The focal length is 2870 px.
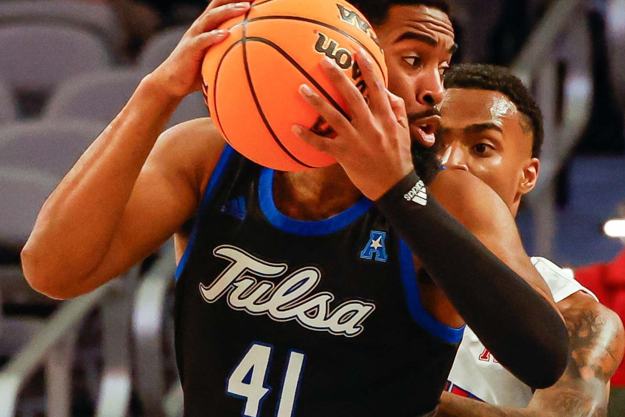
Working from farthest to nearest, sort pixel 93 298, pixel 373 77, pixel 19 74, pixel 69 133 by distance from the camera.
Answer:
pixel 19 74 → pixel 69 133 → pixel 93 298 → pixel 373 77

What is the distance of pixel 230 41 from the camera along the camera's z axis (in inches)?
174

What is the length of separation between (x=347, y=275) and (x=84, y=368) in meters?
8.19

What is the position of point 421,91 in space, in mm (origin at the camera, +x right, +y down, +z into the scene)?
(176, -190, 4649)

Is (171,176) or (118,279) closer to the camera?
(171,176)

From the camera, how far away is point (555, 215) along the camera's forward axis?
14.9 metres

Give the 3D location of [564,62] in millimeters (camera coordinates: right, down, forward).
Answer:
(1268, -733, 14430)

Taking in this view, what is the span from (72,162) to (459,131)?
6.90m

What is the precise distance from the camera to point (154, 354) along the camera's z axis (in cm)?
1017

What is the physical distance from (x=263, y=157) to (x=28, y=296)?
811 cm

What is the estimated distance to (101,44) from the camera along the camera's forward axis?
15.6 meters

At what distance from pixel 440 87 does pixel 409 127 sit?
0.10m

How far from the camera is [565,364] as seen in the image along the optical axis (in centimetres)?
437

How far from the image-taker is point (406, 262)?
15.3 feet

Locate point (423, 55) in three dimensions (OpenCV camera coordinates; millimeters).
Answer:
(182, -251, 4712)

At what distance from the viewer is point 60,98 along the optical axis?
14384 millimetres

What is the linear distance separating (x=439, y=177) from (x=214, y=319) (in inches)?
17.8

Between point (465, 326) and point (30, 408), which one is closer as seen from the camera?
point (465, 326)

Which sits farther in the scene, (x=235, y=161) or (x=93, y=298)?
(x=93, y=298)

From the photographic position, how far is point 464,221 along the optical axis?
4699 millimetres

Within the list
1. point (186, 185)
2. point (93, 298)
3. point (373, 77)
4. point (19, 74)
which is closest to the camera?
point (373, 77)

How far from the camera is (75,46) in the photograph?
50.8 feet

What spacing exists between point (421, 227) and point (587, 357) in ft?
6.86
